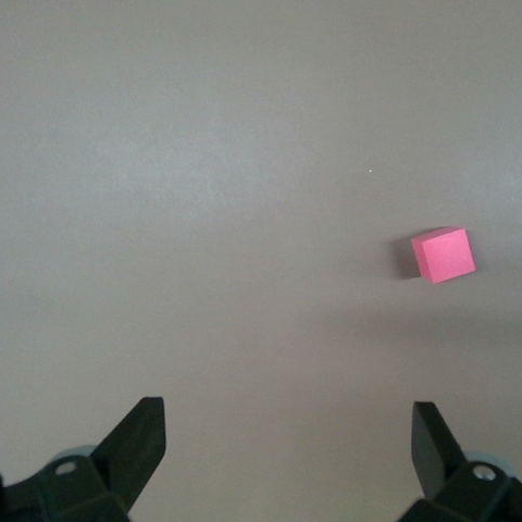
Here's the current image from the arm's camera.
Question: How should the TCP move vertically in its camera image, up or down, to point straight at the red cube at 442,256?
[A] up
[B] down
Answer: A

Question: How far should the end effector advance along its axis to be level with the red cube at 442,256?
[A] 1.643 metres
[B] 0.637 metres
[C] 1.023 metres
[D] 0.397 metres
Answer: D

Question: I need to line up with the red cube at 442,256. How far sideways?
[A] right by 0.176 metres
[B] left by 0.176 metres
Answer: A

